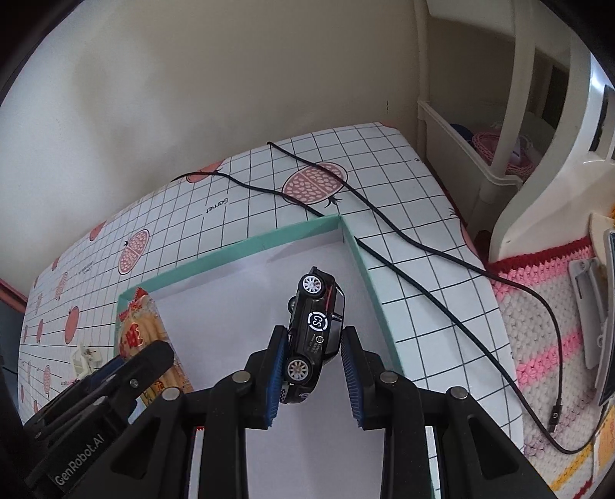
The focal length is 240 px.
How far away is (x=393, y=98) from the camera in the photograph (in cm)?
29.5

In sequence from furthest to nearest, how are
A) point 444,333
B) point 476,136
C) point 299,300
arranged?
point 476,136 > point 444,333 > point 299,300

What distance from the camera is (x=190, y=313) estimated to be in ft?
0.610

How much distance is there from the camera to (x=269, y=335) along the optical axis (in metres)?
0.165

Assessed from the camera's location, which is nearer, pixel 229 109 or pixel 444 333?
pixel 444 333

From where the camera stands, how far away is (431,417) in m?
0.062

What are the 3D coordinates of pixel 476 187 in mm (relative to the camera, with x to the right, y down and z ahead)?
(196, -100, 220)

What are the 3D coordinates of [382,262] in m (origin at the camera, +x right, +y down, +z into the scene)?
(0.054, -0.007, 0.176)

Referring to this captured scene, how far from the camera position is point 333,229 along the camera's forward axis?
177 mm

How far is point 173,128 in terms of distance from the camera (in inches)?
11.60

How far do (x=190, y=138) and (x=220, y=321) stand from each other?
1.100ft

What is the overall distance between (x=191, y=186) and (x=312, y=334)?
28.8 cm

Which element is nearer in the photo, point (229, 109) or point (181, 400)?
point (181, 400)

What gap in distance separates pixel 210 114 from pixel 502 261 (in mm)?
427

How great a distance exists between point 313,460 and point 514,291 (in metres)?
0.197

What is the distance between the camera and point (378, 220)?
0.195m

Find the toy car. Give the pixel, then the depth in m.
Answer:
(313, 334), 0.109 m

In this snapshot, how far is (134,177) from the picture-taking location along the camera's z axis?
13.84 inches
